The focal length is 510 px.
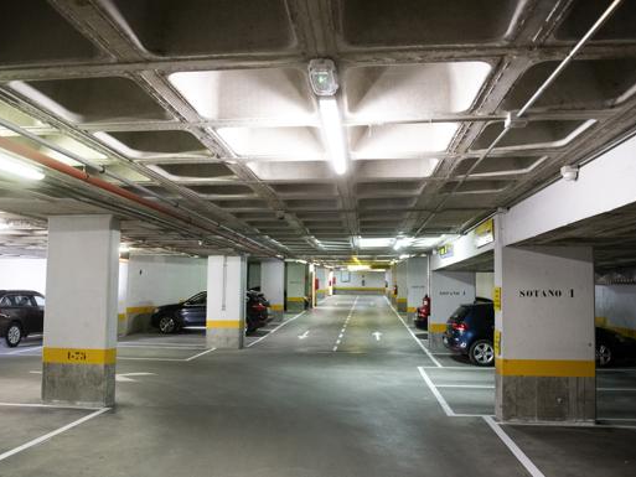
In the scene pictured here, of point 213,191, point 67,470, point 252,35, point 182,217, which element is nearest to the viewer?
point 252,35

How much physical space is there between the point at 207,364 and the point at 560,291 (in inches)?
328

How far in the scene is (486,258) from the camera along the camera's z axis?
36.5 feet

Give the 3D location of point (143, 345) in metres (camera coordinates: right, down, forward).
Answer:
(-5.64, 3.44, 16.20)

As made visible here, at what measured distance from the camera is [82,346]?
821cm

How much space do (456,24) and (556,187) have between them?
12.9 feet

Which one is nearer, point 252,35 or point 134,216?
point 252,35

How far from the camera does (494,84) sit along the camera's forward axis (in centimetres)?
336

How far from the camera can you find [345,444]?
20.8 feet

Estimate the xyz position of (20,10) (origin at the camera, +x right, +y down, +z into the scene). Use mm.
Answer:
(-1728, -1325, 2904)

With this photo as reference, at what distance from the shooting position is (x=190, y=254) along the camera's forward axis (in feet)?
63.2

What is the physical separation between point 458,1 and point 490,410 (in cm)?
719

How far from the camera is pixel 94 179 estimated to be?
18.2 feet

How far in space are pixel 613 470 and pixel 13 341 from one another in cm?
1581

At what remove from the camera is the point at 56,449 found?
5974 millimetres

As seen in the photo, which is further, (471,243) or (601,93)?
(471,243)

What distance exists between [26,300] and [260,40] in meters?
16.8

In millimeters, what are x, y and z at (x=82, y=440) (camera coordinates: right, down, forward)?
(-2977, 2553, 6333)

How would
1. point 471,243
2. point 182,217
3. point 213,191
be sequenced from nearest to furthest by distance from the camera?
point 213,191 → point 182,217 → point 471,243

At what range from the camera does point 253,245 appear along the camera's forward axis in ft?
48.1

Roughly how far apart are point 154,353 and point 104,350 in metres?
6.45

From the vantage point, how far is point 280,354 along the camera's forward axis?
14278mm

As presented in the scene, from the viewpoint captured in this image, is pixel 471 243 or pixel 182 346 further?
pixel 182 346
